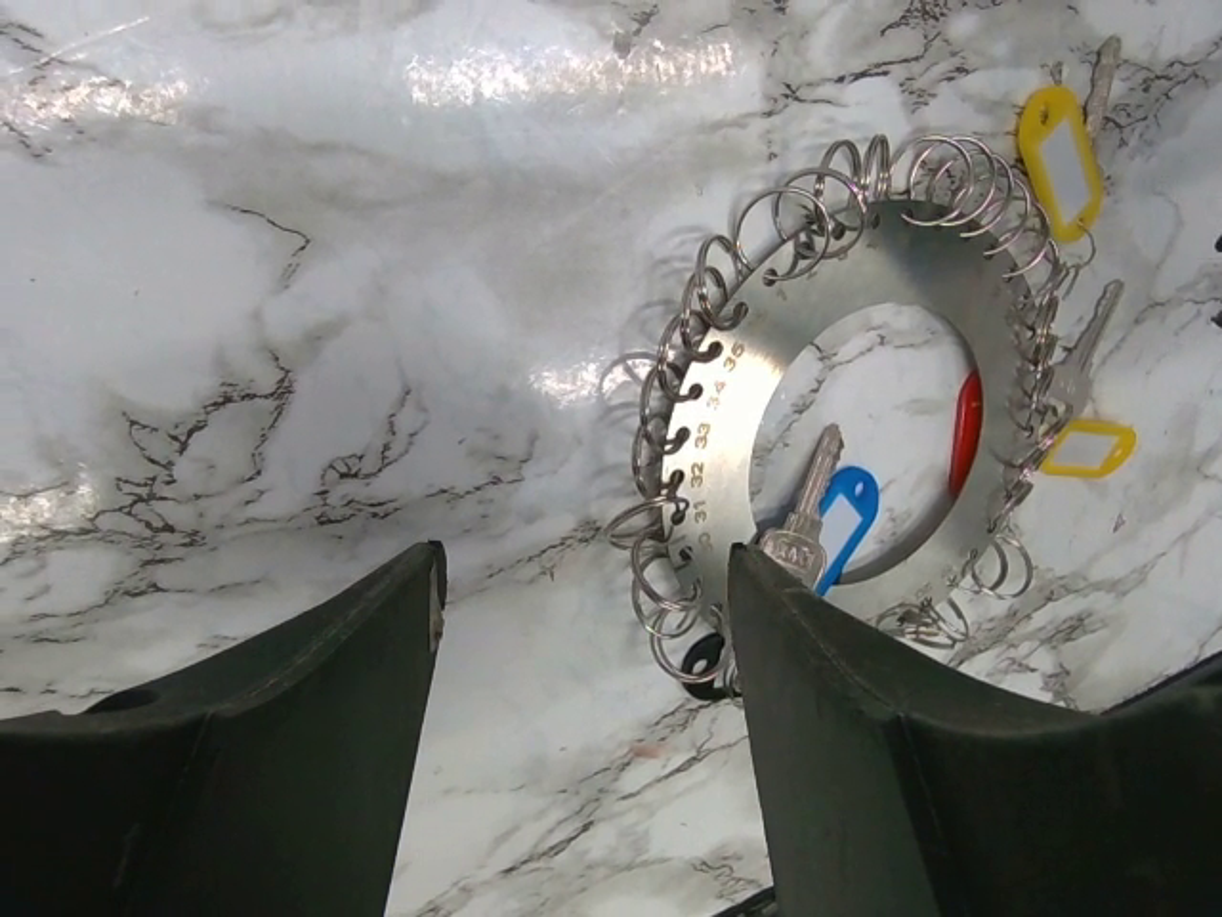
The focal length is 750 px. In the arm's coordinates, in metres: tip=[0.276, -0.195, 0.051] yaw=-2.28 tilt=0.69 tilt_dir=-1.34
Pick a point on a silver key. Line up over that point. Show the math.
Silver key: at (791, 545)
Where the gripper would land: (520, 498)
Error right in the image ≈ 0.077 m
Error up in the image ≈ -0.025 m
Image right, in the arm's axes = (cos(yaw), sin(yaw)) = (cos(-2.28), sin(-2.28)) = (-0.651, -0.759)
Image up, in the arm's axes = (-sin(yaw), cos(yaw)) = (0.759, -0.651)
Move = error right × image right + error up × image up = 0.077 × (-0.651, -0.759) + (-0.025) × (0.759, -0.651) = (-0.069, -0.042) m
Goal = tip + move = (0.276, -0.195) + (-0.069, -0.042) = (0.207, -0.237) m
Length of the move = √((-0.069)² + (-0.042)²) = 0.081 m
Lined up before moving (within 0.02 m)? 0.081 ≥ 0.02, so no
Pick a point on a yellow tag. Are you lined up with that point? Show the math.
Yellow tag: at (1054, 144)
Where the gripper would land: (520, 498)
Error right in the image ≈ 0.165 m
Error up in the image ≈ 0.085 m
Image right, in the arm's axes = (cos(yaw), sin(yaw)) = (cos(-2.28), sin(-2.28)) = (-0.651, -0.759)
Image up, in the arm's axes = (-sin(yaw), cos(yaw)) = (0.759, -0.651)
Move = error right × image right + error up × image up = 0.165 × (-0.651, -0.759) + 0.085 × (0.759, -0.651) = (-0.043, -0.181) m
Goal = tip + move = (0.276, -0.195) + (-0.043, -0.181) = (0.233, -0.376) m
Length of the move = √((-0.043)² + (-0.181)²) = 0.186 m
Lined up (within 0.02 m)? 0.186 ≥ 0.02, so no
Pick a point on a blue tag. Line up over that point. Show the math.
Blue tag: at (850, 501)
Where the gripper would land: (520, 498)
Error right in the image ≈ 0.104 m
Error up in the image ≈ -0.018 m
Image right, in the arm's axes = (cos(yaw), sin(yaw)) = (cos(-2.28), sin(-2.28)) = (-0.651, -0.759)
Image up, in the arm's axes = (-sin(yaw), cos(yaw)) = (0.759, -0.651)
Move = error right × image right + error up × image up = 0.104 × (-0.651, -0.759) + (-0.018) × (0.759, -0.651) = (-0.081, -0.067) m
Goal = tip + move = (0.276, -0.195) + (-0.081, -0.067) = (0.195, -0.262) m
Length of the move = √((-0.081)² + (-0.067)²) = 0.105 m
Lined up before moving (within 0.02 m)? 0.105 ≥ 0.02, so no
